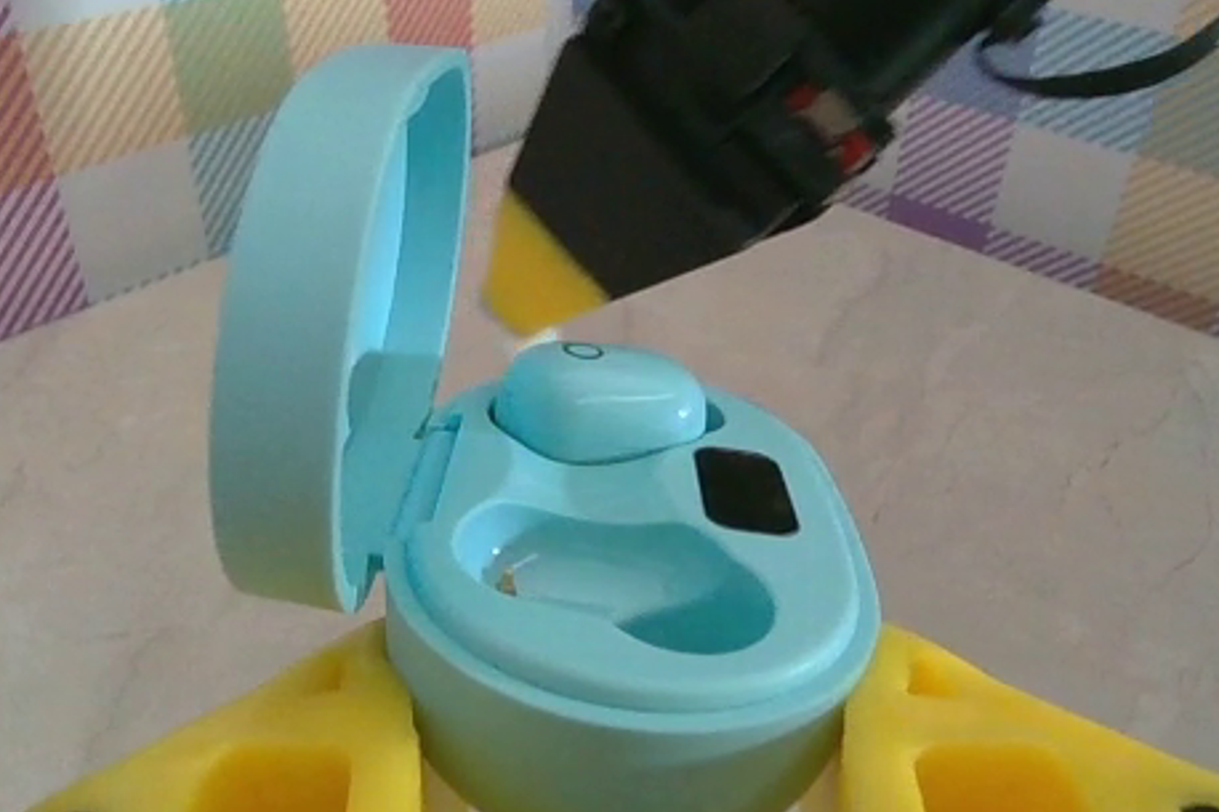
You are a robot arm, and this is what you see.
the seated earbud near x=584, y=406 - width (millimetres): 11
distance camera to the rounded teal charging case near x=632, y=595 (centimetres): 9
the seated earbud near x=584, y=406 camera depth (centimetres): 10
